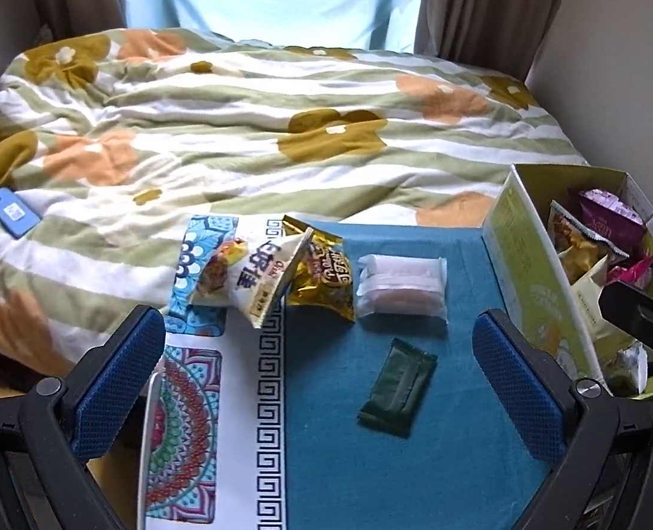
The depth of the spot at pixel (13, 138) is 62.8cm.
Straight-line distance, the spot at pixel (13, 138) to the spot at pixel (31, 267): 37.6cm.
Checking the spot at pixel (232, 161) against the spot at pixel (94, 215), the farther from the camera turns out to be the spot at pixel (232, 161).
In this image, the spot at pixel (187, 135) is behind the spot at pixel (31, 267) by roughly 27.9cm.
In terms of distance to the camera, between the spot at pixel (439, 291) and the spot at pixel (272, 0) the larger belongs to the spot at pixel (272, 0).
The 3D distance between the spot at pixel (94, 215) and the spot at pixel (232, 161) comes to 33.7cm.
